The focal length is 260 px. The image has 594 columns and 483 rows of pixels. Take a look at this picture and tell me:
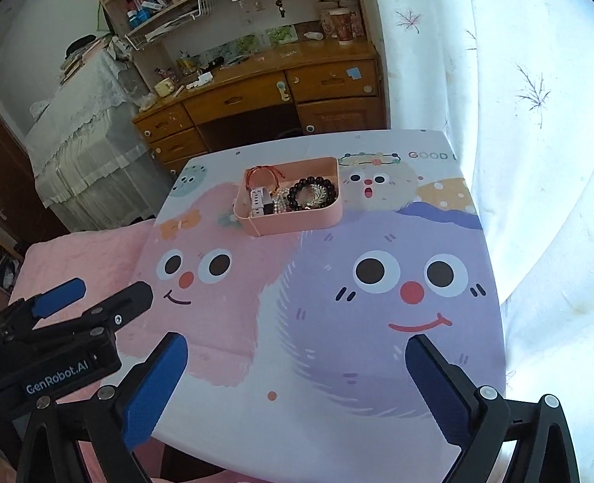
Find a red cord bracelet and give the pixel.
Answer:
[261,175]

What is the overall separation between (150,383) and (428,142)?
23.36 inches

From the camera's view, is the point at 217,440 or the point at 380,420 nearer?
the point at 380,420

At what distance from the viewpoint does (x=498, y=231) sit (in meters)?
0.303

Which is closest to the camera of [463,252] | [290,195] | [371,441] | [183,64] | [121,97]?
[371,441]

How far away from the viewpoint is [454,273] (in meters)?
0.320

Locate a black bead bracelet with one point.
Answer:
[311,193]

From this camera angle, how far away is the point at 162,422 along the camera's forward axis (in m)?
0.293

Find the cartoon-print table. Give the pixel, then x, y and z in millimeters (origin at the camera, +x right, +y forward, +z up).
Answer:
[328, 376], at (39, 290, -164)

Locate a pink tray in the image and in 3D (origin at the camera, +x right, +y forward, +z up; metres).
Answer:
(294, 223), at (-0.004, 0.415, 0.029)

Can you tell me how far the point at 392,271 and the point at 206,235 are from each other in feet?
1.121

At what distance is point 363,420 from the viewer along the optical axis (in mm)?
247

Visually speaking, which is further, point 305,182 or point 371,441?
point 305,182

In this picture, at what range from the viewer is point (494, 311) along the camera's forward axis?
0.890 feet

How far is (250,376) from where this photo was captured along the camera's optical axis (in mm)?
312

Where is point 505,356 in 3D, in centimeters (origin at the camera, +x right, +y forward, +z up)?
(26.8, 23.2, -13.9)

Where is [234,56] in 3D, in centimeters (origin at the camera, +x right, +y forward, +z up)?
(-36.3, 123.7, 109.6)

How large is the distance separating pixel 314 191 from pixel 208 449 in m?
0.445

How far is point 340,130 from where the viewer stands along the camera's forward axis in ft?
3.436

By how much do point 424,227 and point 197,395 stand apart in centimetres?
42.5

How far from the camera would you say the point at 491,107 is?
221mm
